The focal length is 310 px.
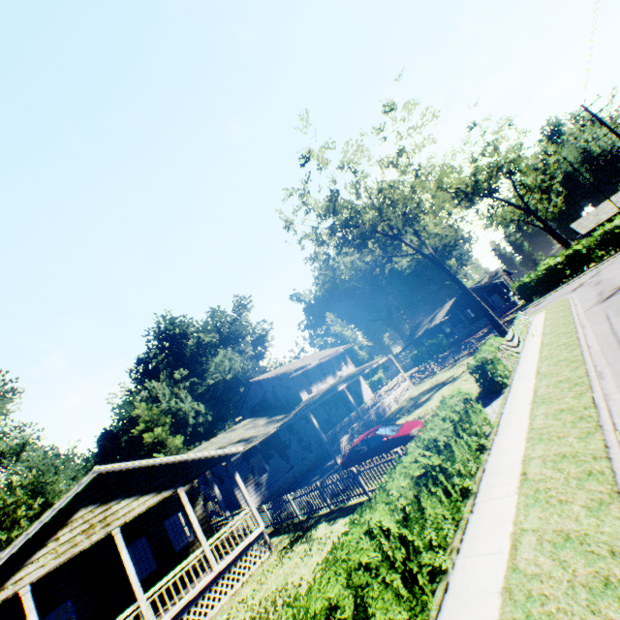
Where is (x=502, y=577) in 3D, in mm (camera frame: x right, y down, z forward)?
(3327, 4634, 5363)

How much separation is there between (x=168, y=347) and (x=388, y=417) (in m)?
38.7

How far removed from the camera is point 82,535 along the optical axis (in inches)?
421

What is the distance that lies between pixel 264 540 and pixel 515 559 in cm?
1190

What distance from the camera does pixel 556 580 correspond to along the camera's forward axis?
4734 millimetres

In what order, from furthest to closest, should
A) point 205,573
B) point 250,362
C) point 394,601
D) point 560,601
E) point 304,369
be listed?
1. point 250,362
2. point 304,369
3. point 205,573
4. point 394,601
5. point 560,601

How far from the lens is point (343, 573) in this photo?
16.4ft

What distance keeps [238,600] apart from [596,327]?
19.4m

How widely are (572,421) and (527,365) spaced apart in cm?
825

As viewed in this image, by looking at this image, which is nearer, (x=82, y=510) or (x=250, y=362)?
(x=82, y=510)

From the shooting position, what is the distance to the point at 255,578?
1223 centimetres

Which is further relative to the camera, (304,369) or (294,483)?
(304,369)

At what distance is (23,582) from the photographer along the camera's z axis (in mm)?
9383

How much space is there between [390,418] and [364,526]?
20893mm

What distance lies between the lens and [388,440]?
581 inches

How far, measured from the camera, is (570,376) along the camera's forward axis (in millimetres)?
11352

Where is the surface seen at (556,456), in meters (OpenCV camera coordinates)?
(5.98, 3.56, 7.52)

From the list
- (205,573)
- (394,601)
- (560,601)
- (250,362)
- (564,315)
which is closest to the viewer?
(560,601)

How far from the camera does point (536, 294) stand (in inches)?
1577

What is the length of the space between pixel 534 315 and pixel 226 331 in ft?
133

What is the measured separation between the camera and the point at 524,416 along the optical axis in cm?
1065

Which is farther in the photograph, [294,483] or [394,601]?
[294,483]

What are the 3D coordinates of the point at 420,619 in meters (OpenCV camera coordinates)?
(1.92, 5.35, 5.36)
